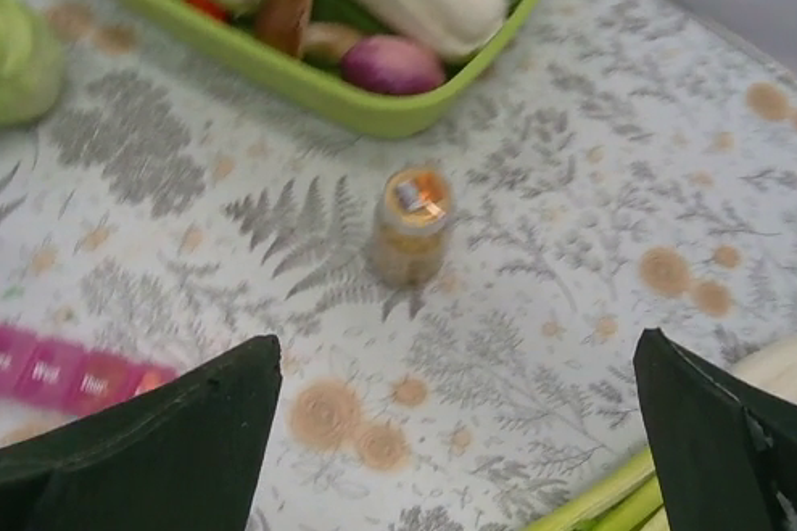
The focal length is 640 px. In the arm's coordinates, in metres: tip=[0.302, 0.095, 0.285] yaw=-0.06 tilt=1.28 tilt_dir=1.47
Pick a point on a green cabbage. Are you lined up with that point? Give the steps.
Green cabbage: at (7, 58)
Going straight down, the gripper lands at: (403, 468)
Error right in the picture: about -0.256 m
Error up in the picture: about 0.228 m
Picture right, in the arm's axes = (cos(yaw), sin(yaw)) = (cos(-0.06), sin(-0.06)) = (0.998, -0.060)
Picture up, in the arm's axes = (-sin(yaw), cos(yaw)) = (0.060, 0.998)
Move = error right * picture right + error up * picture up = -0.256 * (0.998, -0.060) + 0.228 * (0.060, 0.998) = (-0.242, 0.243) m
New position = tip + move = (0.302, 0.095) + (-0.242, 0.243) = (0.060, 0.338) m
Distance to move = sqrt((-0.242)^2 + 0.243^2) = 0.343 m
Lined up (within 0.02 m)? 0.343 >= 0.02, so no
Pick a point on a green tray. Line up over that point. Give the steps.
Green tray: at (229, 44)
Going straight down, the gripper lands at: (403, 468)
Error right in the picture: about -0.126 m
Error up in the picture: about 0.252 m
Picture right, in the arm's axes = (cos(yaw), sin(yaw)) = (cos(-0.06), sin(-0.06)) = (0.998, -0.060)
Picture up, in the arm's axes = (-sin(yaw), cos(yaw)) = (0.060, 0.998)
Move = error right * picture right + error up * picture up = -0.126 * (0.998, -0.060) + 0.252 * (0.060, 0.998) = (-0.111, 0.259) m
New position = tip + move = (0.302, 0.095) + (-0.111, 0.259) = (0.191, 0.354) m
Distance to move = sqrt((-0.111)^2 + 0.259^2) = 0.282 m
Already lined up (within 0.02 m)? 0.282 >= 0.02, so no
